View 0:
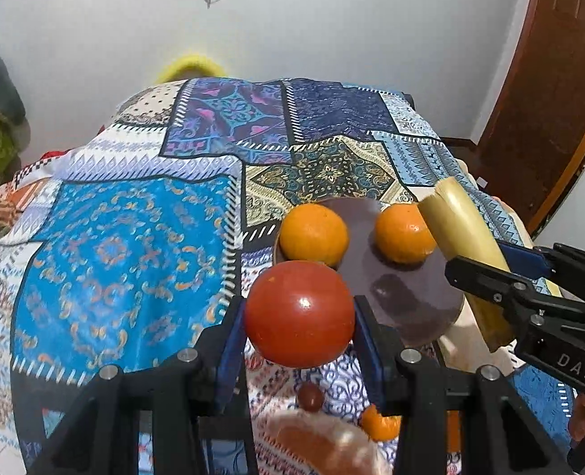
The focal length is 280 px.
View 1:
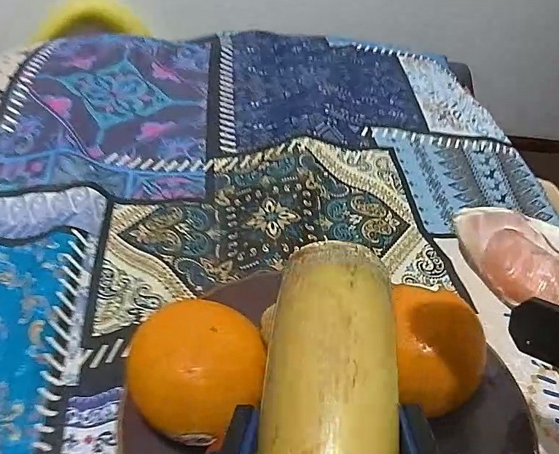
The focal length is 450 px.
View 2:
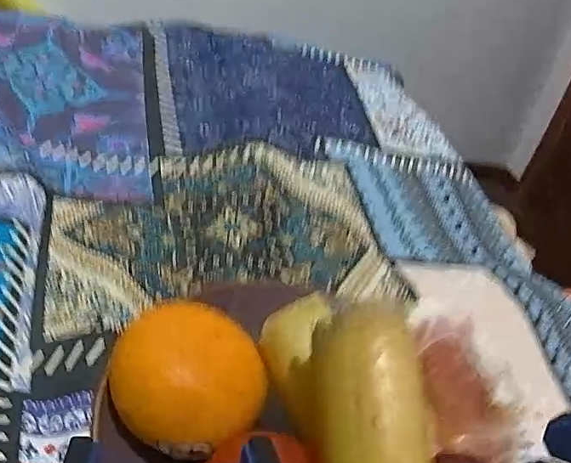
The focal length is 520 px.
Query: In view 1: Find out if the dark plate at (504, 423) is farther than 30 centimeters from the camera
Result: No.
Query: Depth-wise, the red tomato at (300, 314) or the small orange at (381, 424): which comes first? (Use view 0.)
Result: The red tomato.
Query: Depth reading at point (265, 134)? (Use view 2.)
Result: 41.8 centimeters.
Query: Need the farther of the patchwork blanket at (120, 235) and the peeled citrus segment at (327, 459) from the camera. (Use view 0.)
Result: The patchwork blanket.
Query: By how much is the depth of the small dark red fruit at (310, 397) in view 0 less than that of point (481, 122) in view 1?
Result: 28.3 centimeters.
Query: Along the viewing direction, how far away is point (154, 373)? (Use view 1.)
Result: 16.1 centimeters.
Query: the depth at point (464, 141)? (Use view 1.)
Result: 42.7 centimeters.
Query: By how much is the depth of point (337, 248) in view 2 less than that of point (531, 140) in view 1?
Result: 147.8 centimeters.
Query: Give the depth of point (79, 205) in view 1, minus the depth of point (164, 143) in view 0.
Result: -6.6 centimeters.
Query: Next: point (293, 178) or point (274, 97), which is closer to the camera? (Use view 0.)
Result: Point (293, 178).
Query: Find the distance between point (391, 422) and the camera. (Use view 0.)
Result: 15.2 centimeters.
